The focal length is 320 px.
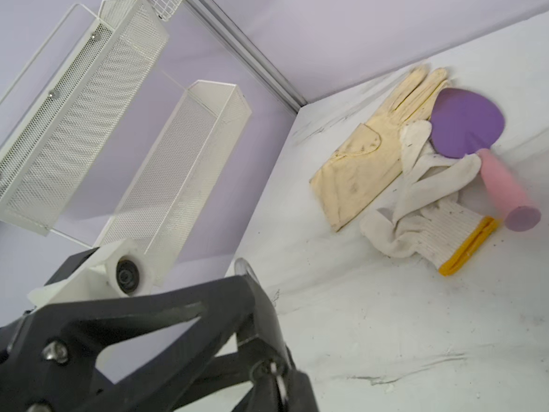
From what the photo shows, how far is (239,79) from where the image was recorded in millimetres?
709

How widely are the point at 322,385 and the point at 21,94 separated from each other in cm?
57.7

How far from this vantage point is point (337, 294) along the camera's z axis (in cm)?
40.3

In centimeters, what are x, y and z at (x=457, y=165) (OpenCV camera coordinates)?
(19.9, -4.1, 34.1)

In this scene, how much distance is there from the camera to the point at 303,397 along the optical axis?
80mm

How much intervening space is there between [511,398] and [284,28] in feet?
2.05

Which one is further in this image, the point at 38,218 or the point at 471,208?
the point at 38,218

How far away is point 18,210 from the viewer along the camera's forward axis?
386 millimetres

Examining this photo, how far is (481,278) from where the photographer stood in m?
0.29

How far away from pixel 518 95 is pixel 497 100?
0.065 feet

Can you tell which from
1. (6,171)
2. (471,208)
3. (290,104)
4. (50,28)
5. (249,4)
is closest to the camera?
(471,208)

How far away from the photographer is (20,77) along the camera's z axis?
19.18 inches

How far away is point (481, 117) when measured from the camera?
362 millimetres

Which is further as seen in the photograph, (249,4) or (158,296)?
(249,4)

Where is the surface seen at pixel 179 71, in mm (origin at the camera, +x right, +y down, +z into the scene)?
(-188, -250, 635)

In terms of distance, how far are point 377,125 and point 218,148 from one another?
256mm

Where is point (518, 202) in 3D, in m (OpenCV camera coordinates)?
(0.203, -0.003, 0.260)

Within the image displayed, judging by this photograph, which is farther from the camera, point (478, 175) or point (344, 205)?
point (344, 205)

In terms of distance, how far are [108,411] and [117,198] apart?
54.3cm

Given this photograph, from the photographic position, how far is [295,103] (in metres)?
0.78

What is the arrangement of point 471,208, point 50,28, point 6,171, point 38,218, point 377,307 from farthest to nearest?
point 50,28
point 6,171
point 38,218
point 377,307
point 471,208

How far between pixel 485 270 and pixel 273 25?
0.56 metres

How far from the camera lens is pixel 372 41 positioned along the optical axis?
0.56 metres
